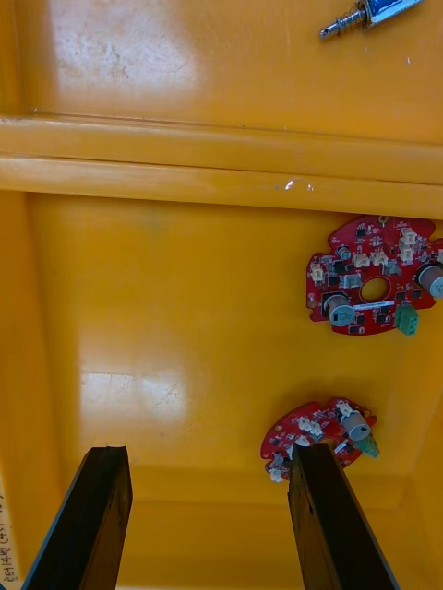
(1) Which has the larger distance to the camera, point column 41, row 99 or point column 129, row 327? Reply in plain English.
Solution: The farther one is point column 129, row 327.
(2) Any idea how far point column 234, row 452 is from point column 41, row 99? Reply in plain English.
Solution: roughly 0.284 m
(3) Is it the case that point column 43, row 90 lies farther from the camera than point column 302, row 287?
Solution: No.
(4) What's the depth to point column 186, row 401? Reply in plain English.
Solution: Estimated at 0.278 m.
